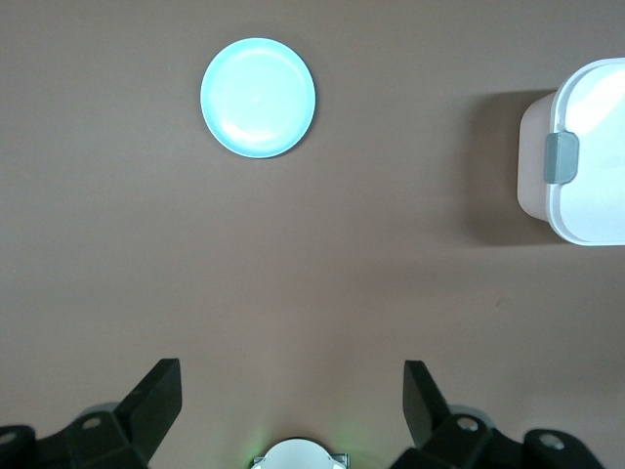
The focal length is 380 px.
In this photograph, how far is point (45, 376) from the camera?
71.9 centimetres

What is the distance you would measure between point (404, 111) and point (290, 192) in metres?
0.23

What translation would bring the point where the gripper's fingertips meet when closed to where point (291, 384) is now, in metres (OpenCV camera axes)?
(-0.035, 0.214, 0.552)

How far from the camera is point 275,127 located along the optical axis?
0.62 m

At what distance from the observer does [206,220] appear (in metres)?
0.66

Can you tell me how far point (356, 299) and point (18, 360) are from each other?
2.137 ft

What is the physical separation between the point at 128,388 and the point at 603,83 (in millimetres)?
901

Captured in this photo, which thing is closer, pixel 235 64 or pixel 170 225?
pixel 235 64

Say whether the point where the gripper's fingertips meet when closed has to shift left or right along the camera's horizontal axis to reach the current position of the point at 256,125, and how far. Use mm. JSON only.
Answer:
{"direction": "left", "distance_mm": 88}

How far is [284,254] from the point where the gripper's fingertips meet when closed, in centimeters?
51.0

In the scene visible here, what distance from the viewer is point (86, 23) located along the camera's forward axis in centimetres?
60.6

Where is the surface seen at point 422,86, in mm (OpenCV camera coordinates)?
(175, -250, 619)

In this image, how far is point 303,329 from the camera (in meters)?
0.70

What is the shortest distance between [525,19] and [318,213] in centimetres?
45.4

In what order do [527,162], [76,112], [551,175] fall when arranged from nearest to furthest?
[551,175], [527,162], [76,112]

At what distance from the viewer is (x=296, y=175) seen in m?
0.65

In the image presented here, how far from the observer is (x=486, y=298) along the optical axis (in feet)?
2.24

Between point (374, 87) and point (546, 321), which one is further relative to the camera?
point (546, 321)

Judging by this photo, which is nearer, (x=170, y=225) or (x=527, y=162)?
(x=527, y=162)

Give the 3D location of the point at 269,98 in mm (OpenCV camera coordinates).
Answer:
(-76, -230, 617)

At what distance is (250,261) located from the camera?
26.53 inches

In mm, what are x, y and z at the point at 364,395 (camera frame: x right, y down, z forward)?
(94, 298, 720)

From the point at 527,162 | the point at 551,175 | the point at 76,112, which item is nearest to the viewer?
the point at 551,175

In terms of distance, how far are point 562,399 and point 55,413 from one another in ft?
3.22

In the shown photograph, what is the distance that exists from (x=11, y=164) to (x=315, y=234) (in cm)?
54.0

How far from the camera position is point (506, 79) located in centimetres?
61.5

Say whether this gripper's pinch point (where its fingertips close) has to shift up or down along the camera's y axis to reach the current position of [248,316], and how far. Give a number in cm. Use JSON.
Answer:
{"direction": "down", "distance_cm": 7.9}
